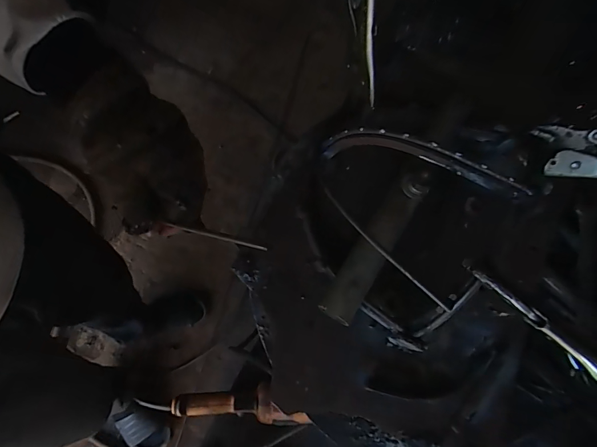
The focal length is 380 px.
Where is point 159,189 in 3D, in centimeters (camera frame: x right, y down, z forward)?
(-11.9, -3.0, 32.9)

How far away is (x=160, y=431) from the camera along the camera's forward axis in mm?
1016

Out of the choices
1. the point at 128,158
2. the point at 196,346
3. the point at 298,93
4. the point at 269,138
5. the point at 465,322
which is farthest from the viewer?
the point at 298,93

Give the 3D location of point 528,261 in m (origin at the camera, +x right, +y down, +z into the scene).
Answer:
(0.258, 0.043, 0.431)

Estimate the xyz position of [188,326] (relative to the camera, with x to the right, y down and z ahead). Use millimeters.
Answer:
(-329, 310, 1148)

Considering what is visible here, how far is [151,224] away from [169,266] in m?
0.90

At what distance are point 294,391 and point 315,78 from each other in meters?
1.35

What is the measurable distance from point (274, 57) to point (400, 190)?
1.34 metres

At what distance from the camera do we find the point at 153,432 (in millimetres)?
1013

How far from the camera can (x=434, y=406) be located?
1.179 feet

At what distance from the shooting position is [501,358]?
0.38m

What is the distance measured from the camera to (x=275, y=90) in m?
1.59

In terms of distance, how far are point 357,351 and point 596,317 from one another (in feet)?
0.92

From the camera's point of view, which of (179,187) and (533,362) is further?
(533,362)

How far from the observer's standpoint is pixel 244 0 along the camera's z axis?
5.782 feet

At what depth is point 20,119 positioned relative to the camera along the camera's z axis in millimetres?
1288

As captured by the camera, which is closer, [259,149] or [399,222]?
[399,222]

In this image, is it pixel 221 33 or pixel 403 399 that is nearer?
pixel 403 399

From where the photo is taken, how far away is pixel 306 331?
0.38 metres

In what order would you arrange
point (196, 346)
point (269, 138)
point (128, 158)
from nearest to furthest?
point (128, 158) → point (196, 346) → point (269, 138)

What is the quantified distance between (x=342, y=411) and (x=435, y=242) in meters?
0.19

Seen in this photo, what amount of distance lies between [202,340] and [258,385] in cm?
58.3

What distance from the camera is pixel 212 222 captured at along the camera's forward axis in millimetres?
1233
